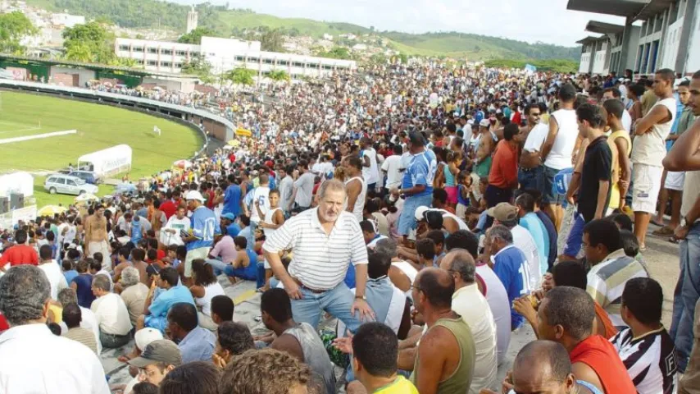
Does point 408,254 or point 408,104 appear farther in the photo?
point 408,104

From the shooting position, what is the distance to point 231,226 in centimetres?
1199

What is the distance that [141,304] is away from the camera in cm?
834

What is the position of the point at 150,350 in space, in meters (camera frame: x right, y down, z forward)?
(-1.38, 1.06, 4.68)

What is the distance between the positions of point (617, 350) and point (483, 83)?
35106mm

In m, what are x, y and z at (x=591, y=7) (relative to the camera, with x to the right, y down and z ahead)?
(8.16, -6.38, 22.80)

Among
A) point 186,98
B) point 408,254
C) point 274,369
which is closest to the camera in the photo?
point 274,369

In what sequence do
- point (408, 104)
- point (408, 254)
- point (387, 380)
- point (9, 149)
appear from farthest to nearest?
point (9, 149)
point (408, 104)
point (408, 254)
point (387, 380)

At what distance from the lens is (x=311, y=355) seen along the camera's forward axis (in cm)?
437

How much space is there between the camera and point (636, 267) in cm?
475

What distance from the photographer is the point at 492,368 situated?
4.68m

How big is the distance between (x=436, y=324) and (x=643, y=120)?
14.1 ft

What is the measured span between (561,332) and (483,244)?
3492 mm

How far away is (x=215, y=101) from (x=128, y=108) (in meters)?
9.94

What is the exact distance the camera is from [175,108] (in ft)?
242

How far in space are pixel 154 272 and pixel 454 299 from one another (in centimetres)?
543

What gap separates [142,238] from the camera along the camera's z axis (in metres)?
13.6

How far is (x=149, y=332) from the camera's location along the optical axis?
608 cm

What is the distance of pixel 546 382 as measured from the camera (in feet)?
9.68

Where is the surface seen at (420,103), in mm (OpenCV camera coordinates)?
(3662, -4805, 34844)

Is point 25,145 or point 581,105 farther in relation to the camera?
point 25,145

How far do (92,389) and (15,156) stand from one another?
4465cm

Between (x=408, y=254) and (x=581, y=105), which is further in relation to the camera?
(x=408, y=254)
